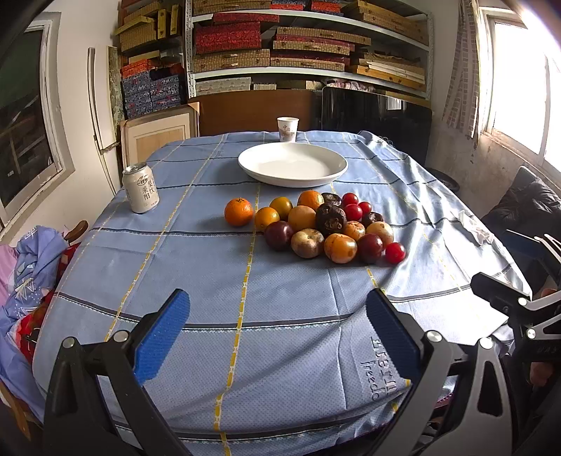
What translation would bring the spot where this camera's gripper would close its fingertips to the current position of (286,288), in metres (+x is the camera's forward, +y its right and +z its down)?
(0.112, 0.011, 0.031)

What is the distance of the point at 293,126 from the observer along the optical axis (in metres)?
0.658

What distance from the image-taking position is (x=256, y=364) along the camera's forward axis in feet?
0.539

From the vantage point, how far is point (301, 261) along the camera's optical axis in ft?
0.930

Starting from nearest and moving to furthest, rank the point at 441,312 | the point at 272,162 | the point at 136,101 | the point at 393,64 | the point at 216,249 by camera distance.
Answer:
the point at 441,312 → the point at 216,249 → the point at 272,162 → the point at 393,64 → the point at 136,101

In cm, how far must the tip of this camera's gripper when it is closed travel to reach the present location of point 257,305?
10.3

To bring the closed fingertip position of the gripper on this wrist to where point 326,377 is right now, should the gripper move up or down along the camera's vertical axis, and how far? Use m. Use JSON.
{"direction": "down", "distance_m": 0.087}

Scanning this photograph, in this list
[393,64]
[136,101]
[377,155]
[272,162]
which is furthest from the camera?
[136,101]

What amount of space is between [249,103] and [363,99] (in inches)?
31.48

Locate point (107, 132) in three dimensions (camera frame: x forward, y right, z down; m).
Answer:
(1.096, -1.257, -0.734)

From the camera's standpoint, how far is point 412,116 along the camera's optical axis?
1.282 m

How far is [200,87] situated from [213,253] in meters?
1.485

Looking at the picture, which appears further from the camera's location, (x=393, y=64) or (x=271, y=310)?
(x=393, y=64)

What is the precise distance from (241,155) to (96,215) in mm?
1359

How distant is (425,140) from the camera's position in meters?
1.376

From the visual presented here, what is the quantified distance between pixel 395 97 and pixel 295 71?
792mm

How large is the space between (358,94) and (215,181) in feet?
4.356

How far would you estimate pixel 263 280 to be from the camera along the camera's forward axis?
9.99 inches

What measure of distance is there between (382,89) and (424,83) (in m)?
0.415

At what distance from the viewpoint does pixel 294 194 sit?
1.383 feet

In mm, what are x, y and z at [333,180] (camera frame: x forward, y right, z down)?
(433, 118, -107)

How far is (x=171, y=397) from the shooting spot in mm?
132

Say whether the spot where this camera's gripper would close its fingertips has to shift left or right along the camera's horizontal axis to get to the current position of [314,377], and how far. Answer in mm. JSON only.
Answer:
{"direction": "right", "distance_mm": 31}

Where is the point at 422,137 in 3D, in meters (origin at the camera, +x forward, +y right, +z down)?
(1.367, 1.204, -0.776)

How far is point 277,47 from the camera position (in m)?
1.056

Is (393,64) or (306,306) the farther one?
(393,64)

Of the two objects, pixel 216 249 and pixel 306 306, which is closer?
pixel 306 306
